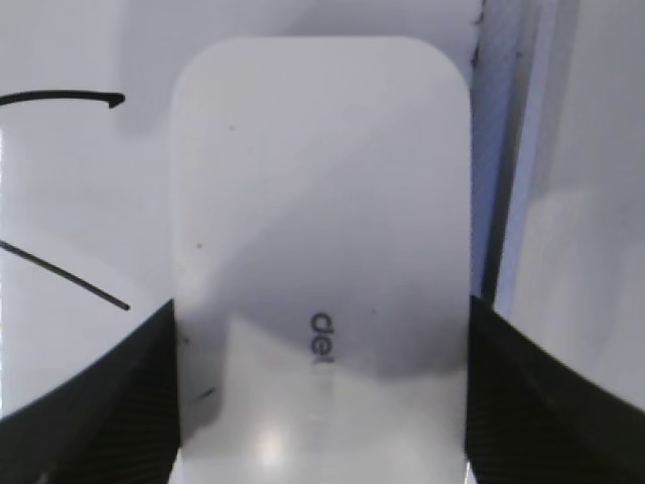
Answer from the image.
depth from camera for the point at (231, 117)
4 in
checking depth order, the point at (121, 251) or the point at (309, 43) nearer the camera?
the point at (309, 43)
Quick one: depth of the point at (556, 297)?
6 in
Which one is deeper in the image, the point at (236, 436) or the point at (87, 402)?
the point at (236, 436)
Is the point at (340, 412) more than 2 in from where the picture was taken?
yes
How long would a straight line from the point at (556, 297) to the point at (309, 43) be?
4 in
